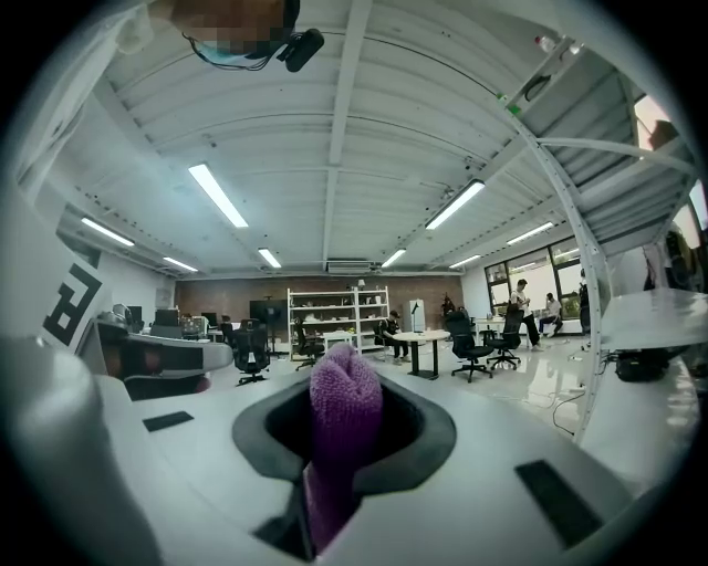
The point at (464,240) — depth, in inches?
From the viewpoint of this photo, the point at (464,240) is 148.6 inches away.
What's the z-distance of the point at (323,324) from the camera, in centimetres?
The camera is separated from the point at (323,324) by 474.2 centimetres.
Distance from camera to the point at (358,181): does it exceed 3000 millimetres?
Nope.
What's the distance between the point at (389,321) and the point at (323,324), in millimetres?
In the real scene, the point at (389,321) and the point at (323,324) are separated by 1987 millimetres, point to point.
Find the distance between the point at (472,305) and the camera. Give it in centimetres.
The point at (472,305) lies at roughly 461.6 centimetres from the camera.
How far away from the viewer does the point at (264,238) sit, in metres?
The distance between the lens and the point at (264,238) is 3.180 metres.
